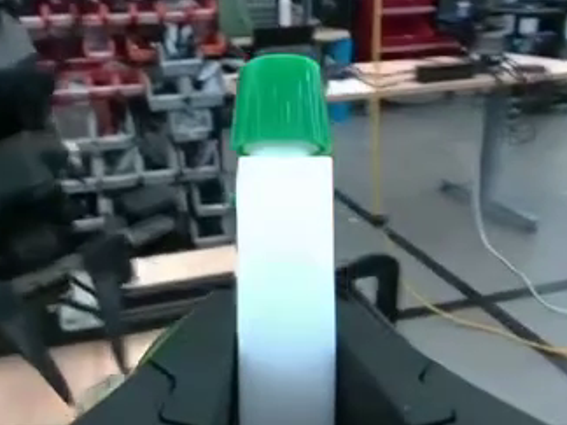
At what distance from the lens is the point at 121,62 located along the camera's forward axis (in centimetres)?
208.8

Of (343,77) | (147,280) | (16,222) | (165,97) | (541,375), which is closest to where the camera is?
(16,222)

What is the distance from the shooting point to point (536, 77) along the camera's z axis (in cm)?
254.8

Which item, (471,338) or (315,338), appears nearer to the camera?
(315,338)

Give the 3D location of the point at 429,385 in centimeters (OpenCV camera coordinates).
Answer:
(1.7, 2.1, 7.0)

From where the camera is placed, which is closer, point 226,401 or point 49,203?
point 226,401

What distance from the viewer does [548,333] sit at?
208.2cm

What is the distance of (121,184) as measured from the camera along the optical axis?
2.169 metres

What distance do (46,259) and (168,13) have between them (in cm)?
188.5

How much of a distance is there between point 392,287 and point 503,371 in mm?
1351

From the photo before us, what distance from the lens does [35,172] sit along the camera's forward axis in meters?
0.309

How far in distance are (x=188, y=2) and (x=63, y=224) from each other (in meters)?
1.899

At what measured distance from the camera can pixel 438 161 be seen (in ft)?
12.504

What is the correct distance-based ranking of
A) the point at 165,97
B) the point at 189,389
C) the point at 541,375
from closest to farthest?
the point at 189,389 → the point at 541,375 → the point at 165,97

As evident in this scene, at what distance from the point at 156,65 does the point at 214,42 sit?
0.836 ft

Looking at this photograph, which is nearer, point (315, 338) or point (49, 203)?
point (315, 338)

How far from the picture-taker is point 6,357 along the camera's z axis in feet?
1.882

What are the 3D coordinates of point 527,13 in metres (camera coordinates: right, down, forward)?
(1.693, -1.404, 4.244)

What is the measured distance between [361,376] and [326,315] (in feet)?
0.034

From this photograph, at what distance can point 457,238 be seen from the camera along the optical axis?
9.114 ft

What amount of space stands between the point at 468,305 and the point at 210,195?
1.083 m

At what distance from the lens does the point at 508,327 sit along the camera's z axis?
2.111 metres

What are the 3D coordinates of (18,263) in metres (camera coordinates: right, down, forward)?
(-0.157, 0.030, 0.318)
